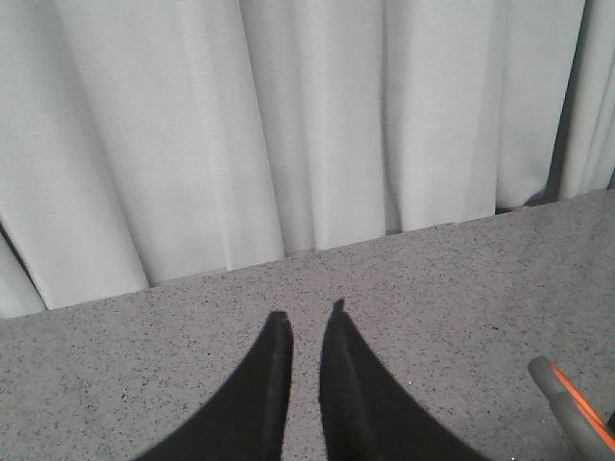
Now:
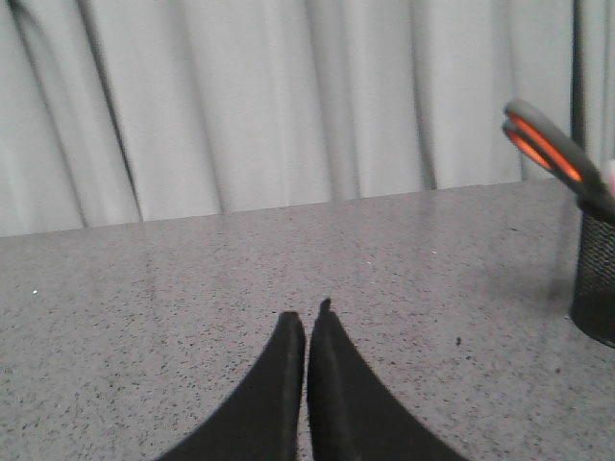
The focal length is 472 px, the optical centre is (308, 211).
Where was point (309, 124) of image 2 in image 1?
[253, 186]
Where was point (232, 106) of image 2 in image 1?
[149, 160]
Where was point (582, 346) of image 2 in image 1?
out of view
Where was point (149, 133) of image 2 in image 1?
[37, 218]
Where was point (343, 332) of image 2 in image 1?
on the gripper
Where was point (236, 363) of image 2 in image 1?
out of view
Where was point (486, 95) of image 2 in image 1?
[468, 136]
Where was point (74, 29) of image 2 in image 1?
out of view
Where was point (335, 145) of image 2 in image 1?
[286, 194]
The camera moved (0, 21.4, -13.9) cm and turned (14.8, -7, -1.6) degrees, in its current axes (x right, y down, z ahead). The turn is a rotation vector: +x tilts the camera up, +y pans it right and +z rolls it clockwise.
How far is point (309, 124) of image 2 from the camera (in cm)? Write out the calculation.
Same point in image 1: (253, 186)
Lens distortion: small
Without the rotation = (253, 186) rotated by (-14.8, 7, 1.6) degrees = (310, 308)
Disparity in y = 308 - 124 = 184 px
Pixels from centre = 308 - 211 = 97 px
Depth = (focal length * move down - pixels from centre * move ahead) / disparity = (472 * 21.4 - 97 * (-13.9)) / 184 = (10100.8 - (-1348.3)) / 184 = 11449.1 / 184 = 62.2 cm
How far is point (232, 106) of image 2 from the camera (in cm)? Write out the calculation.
Same point in image 1: (149, 160)
Lens distortion: small
Without the rotation = (149, 160) rotated by (-14.8, 7, 1.6) degrees = (210, 279)
Disparity in y = 279 - 106 = 173 px
Pixels from centre = 279 - 211 = 68 px
Depth = (focal length * move down - pixels from centre * move ahead) / disparity = (472 * 21.4 - 68 * (-13.9)) / 173 = (10100.8 - (-945.2)) / 173 = 11046 / 173 = 63.8 cm
